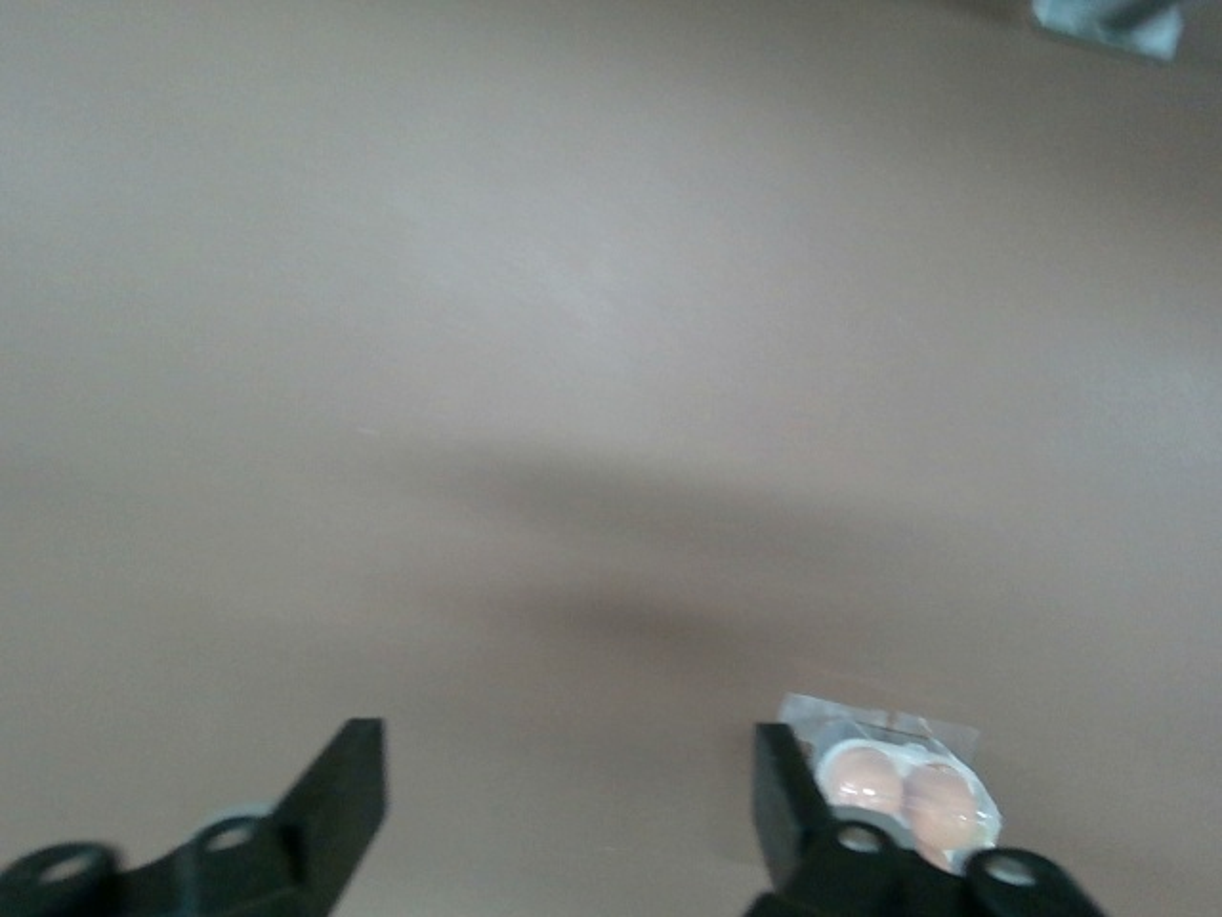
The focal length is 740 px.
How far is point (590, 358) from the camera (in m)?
0.44
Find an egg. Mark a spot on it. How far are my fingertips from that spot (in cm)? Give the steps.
Where the fingertips would meet: pixel (570, 746), depth: about 16.4 cm
Egg: pixel (860, 778), depth: about 44.6 cm
Forward = object depth - fingertip depth = 44.6 - 16.4 = 28.2 cm
Right of the fingertips: about 15.8 cm
Down from the fingertips: about 12.7 cm
Straight-line distance = sqrt(forward^2 + right^2 + down^2) = sqrt(28.2^2 + 15.8^2 + 12.7^2) = 34.7 cm
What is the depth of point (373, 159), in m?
0.42
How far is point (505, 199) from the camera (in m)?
0.43
